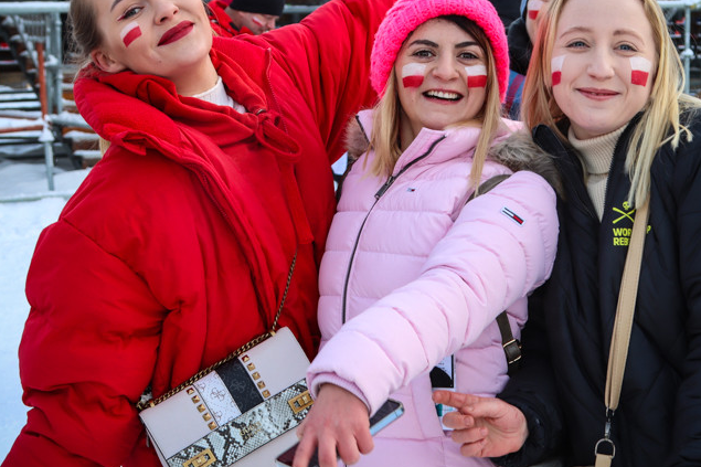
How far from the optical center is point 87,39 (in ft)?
5.85

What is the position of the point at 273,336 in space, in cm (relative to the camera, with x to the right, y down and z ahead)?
(-15, 20, 168)

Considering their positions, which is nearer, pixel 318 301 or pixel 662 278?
pixel 662 278

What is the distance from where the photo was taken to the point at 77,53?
186 centimetres

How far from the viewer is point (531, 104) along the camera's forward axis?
178cm

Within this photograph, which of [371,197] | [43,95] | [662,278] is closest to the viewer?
[662,278]

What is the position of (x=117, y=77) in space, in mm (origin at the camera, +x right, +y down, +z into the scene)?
(-460, -309, 1691)

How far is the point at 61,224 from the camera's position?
1.56 m

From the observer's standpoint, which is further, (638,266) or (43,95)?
(43,95)

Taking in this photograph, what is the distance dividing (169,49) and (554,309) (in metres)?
0.92

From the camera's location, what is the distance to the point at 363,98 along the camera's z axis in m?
2.26

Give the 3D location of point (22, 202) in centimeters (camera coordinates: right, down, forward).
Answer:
(-313, -30, 825)

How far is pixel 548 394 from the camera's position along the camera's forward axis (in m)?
1.56

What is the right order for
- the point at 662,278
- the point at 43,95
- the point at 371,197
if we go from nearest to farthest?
the point at 662,278, the point at 371,197, the point at 43,95

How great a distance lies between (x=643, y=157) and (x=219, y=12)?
4236mm

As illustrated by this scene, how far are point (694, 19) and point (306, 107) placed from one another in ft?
54.5

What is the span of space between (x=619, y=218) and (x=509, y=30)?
1704 mm

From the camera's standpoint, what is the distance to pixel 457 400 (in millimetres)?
1435

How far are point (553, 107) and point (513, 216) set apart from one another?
14.9 inches

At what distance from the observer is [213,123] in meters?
1.71

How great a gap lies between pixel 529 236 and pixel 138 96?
81cm

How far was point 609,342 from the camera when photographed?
1497 millimetres

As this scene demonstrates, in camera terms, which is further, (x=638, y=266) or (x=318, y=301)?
(x=318, y=301)
